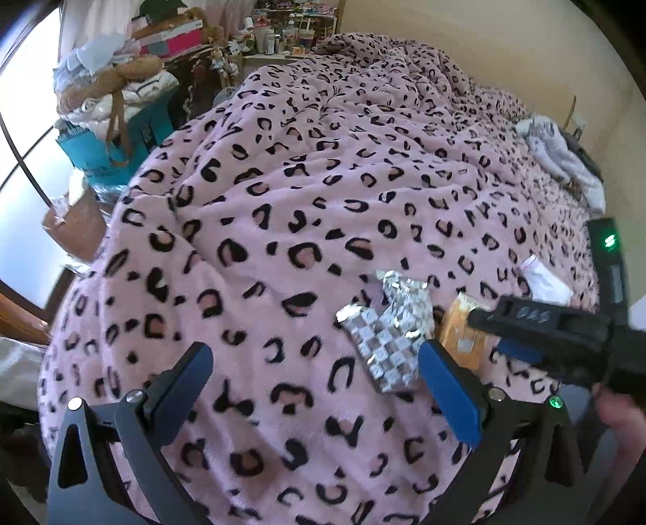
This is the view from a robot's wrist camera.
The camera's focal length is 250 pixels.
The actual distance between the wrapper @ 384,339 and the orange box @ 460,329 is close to 81 mm.
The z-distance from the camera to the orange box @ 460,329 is 211 mm.
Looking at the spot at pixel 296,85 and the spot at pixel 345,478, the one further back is the spot at pixel 296,85.
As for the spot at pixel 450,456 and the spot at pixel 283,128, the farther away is the spot at pixel 283,128.
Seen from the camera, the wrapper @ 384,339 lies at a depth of 216 mm.
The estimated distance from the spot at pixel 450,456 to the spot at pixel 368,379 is 145 mm.
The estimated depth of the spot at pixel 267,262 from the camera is 261 mm.
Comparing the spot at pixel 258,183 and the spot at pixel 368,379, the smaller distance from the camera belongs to the spot at pixel 368,379.
